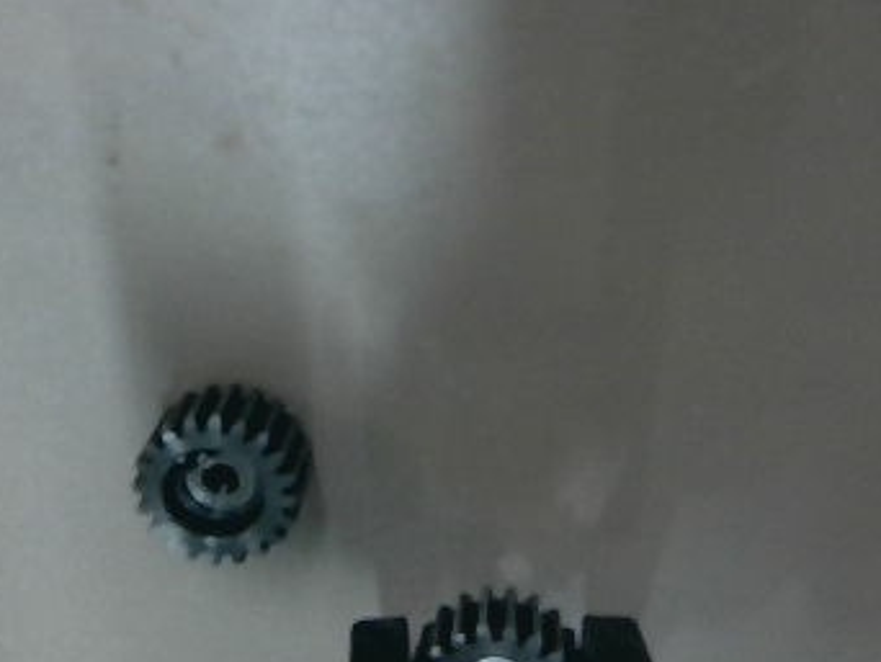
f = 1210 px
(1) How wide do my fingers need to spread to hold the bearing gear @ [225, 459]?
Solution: 0.022m
